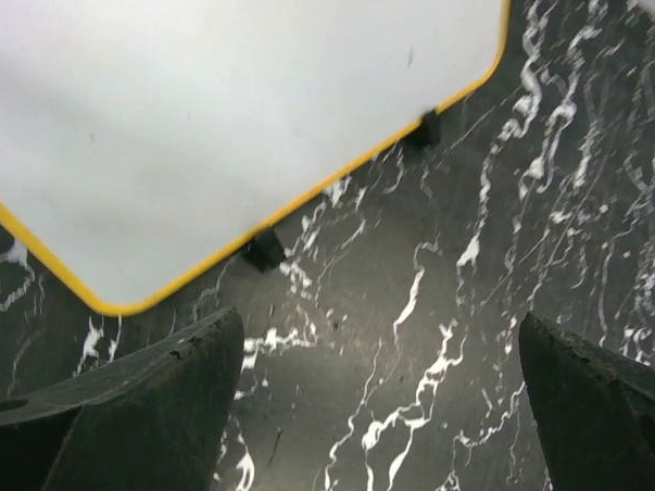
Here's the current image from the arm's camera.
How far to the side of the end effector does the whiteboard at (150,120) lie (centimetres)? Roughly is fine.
Just about 11 cm to the left.
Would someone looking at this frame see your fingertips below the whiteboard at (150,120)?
Yes.
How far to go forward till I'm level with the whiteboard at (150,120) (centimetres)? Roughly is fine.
That'd be 11 cm.
